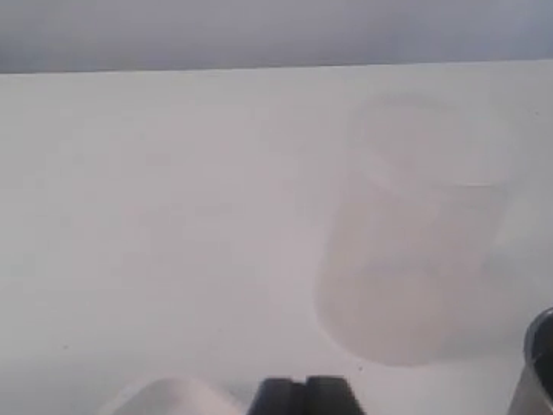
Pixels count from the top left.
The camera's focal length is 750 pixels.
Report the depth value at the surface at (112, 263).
0.501 meters

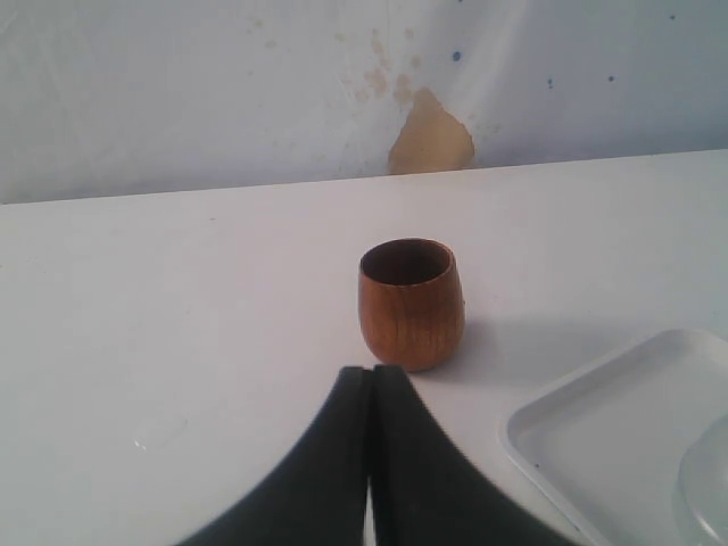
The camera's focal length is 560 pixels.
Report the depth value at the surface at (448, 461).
0.080 meters

